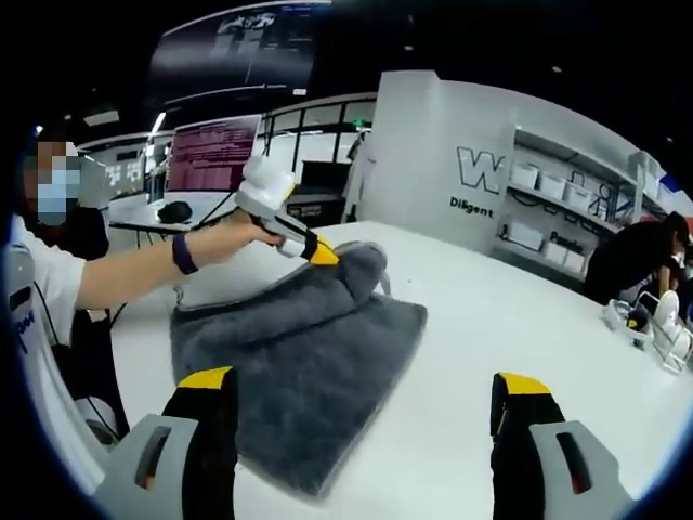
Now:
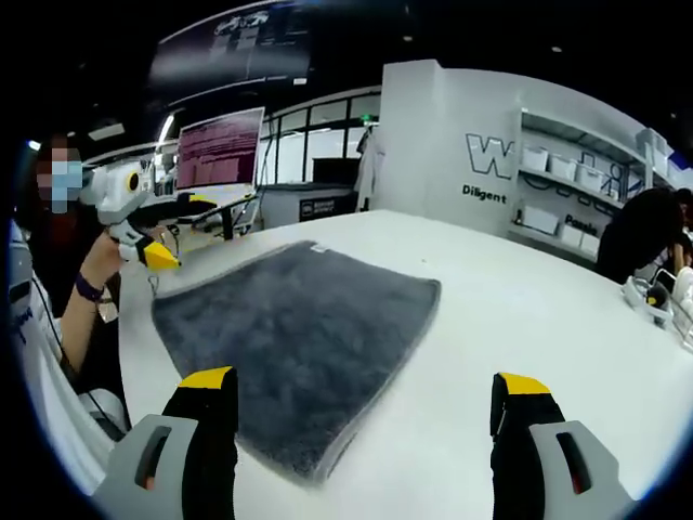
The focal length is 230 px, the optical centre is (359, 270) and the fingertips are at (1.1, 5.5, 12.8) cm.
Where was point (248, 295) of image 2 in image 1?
[241, 316]
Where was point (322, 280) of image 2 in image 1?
[312, 302]
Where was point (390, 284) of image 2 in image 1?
[377, 308]
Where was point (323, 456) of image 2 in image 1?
[326, 478]
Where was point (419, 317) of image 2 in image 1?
[405, 343]
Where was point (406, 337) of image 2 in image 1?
[393, 364]
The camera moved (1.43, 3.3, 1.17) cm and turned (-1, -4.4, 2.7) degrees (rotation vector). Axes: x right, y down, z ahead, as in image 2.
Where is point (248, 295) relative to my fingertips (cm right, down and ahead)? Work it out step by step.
Match in image 1: (241, 316)
Lens distortion: too large to triangulate
Estimated depth ≈ 29.8 cm
Right of the camera ≈ -15.9 cm
Down from the camera ≈ 3.5 cm
From the fingertips = (right, down, depth) - fingertips = (-15.9, 3.5, 29.8) - (1.1, 5.5, 12.8) = (-17.0, -2.0, 17.0) cm
Between the fingers? no
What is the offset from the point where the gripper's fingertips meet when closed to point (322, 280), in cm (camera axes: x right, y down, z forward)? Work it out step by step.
Match in image 1: (312, 302)
Lens distortion: too large to triangulate
Estimated depth ≈ 36.7 cm
Right of the camera ≈ -6.1 cm
Down from the camera ≈ 1.6 cm
From the fingertips = (right, down, depth) - fingertips = (-6.1, 1.6, 36.7) - (1.1, 5.5, 12.8) = (-7.2, -3.9, 23.9) cm
Between the fingers? no
